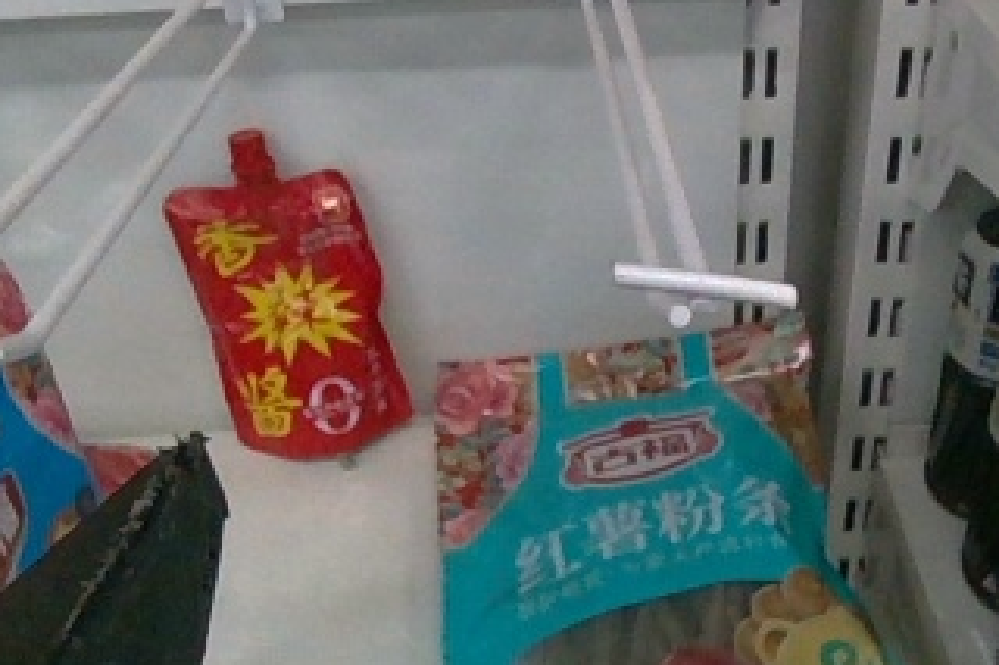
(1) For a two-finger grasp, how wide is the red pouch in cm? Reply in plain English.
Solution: For the red pouch, the width is 9.2 centimeters.
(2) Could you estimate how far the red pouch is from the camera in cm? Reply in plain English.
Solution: The distance between the lens and the red pouch is 62.7 centimeters.
